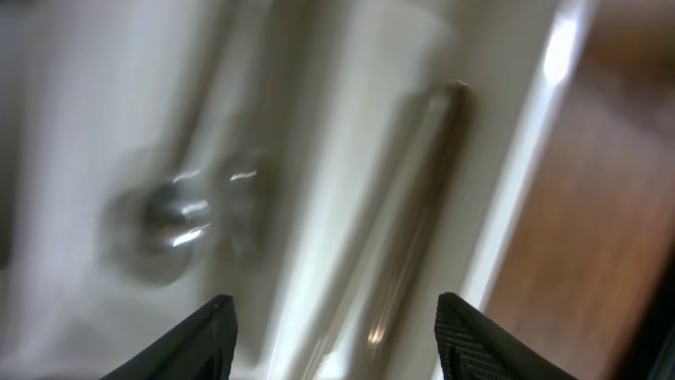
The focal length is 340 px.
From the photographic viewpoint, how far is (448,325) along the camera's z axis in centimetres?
8.6

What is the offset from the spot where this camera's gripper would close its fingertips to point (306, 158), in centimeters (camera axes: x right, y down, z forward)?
(-1.7, -5.2, 9.7)

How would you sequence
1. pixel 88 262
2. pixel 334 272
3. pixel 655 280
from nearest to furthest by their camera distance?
1. pixel 88 262
2. pixel 334 272
3. pixel 655 280

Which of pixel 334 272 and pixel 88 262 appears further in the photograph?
pixel 334 272

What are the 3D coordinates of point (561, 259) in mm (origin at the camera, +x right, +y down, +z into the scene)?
(178, 54, 270)

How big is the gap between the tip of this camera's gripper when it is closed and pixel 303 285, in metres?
0.12

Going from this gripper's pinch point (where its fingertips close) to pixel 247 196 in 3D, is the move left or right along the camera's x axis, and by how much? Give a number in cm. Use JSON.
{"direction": "left", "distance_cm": 4.9}

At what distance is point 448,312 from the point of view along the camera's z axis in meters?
0.09

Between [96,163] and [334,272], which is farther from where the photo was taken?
[334,272]

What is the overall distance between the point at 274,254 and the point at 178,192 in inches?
2.49

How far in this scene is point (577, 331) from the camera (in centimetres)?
29.5

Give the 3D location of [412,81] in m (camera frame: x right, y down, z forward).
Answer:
(0.044, -0.064, 0.201)

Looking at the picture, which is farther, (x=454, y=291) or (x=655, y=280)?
(x=655, y=280)

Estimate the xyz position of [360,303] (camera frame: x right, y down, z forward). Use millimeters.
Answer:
(15, 74, 227)

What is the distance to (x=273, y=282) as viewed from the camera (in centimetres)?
20.5

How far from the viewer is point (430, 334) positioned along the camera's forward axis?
0.20 m

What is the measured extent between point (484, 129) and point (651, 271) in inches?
9.84

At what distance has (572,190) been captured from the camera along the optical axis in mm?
256

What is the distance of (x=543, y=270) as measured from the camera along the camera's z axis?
0.878ft

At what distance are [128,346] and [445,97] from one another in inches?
9.10

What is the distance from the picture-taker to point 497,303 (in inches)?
10.34

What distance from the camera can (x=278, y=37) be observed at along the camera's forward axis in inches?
6.86

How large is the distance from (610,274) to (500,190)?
19.8 cm

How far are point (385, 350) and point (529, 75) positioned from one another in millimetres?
190

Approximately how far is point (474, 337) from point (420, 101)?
0.16 m

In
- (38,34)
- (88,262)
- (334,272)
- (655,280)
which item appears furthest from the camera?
(655,280)

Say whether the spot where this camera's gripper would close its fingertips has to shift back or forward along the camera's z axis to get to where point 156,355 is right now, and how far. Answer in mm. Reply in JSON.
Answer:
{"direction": "back", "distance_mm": 33}
